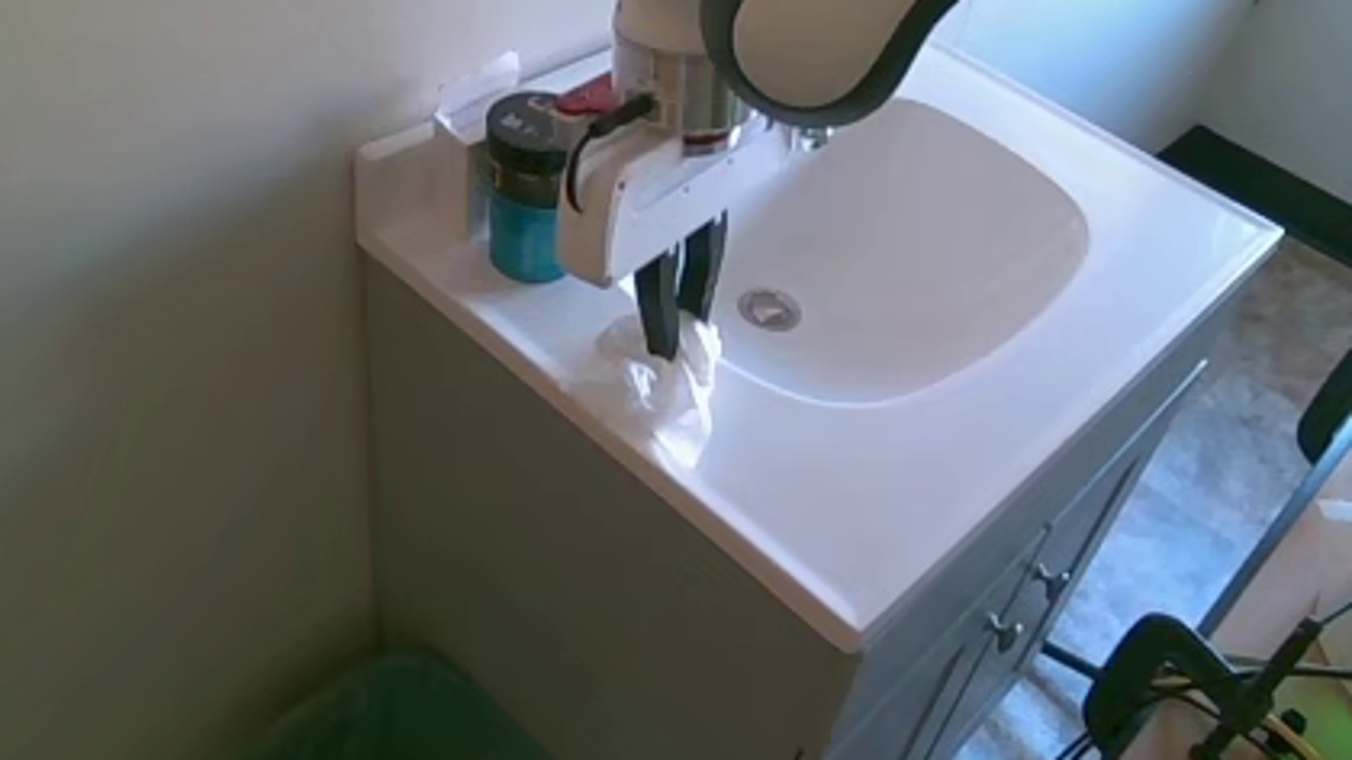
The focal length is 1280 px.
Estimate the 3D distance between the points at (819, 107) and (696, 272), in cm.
25.3
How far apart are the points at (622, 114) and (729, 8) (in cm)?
13.2
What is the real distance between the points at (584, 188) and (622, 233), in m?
0.036
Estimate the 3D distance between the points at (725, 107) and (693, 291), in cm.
16.2
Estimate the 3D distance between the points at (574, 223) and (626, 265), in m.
0.041
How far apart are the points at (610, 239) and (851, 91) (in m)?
0.178
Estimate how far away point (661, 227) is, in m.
0.736
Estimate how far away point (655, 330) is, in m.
0.812
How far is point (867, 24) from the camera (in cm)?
55.5
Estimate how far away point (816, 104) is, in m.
0.580
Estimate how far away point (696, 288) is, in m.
0.827
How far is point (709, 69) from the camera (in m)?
0.684
